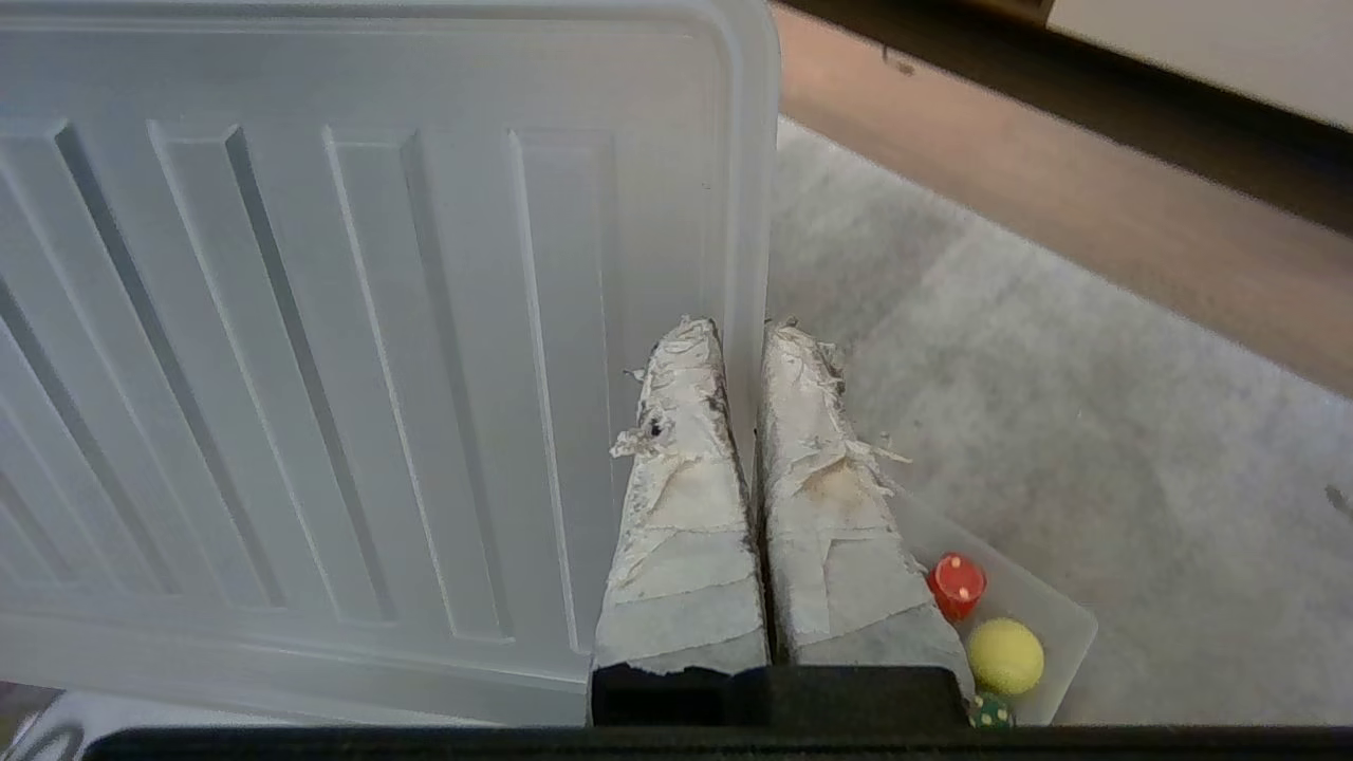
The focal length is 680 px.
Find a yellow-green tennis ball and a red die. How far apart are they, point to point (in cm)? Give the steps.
Yellow-green tennis ball: at (1002, 646), depth ≈ 63.1 cm
Red die: at (956, 579), depth ≈ 66.4 cm
Offset in the image plane ≈ 6.1 cm
Depth offset = 66.4 − 63.1 = 3.3 cm
Straight-line distance = √(offset in the image plane² + depth offset²) = √(6.1² + 3.3²) = 6.9 cm
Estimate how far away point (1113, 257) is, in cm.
97.8
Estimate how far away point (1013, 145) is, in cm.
112.0
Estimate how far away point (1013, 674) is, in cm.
62.0
